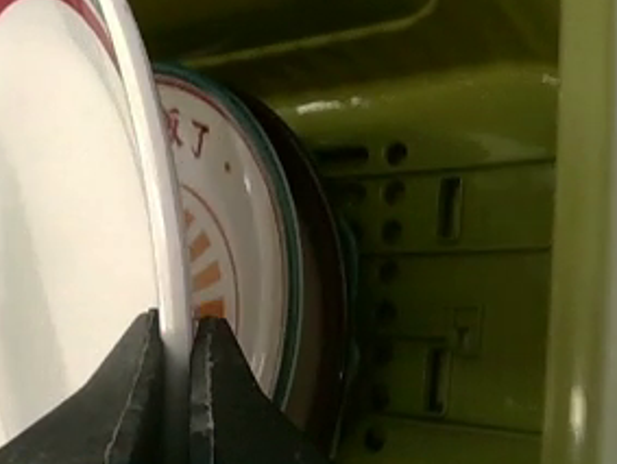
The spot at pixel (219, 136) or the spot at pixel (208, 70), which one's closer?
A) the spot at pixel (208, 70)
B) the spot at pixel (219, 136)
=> B) the spot at pixel (219, 136)
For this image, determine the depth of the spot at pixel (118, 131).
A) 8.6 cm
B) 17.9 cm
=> B) 17.9 cm
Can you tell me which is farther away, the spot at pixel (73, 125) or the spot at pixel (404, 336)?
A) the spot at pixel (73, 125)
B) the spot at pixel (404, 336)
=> B) the spot at pixel (404, 336)
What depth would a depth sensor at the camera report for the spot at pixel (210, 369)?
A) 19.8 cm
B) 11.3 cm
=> B) 11.3 cm
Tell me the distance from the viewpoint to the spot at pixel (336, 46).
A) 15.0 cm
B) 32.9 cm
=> B) 32.9 cm
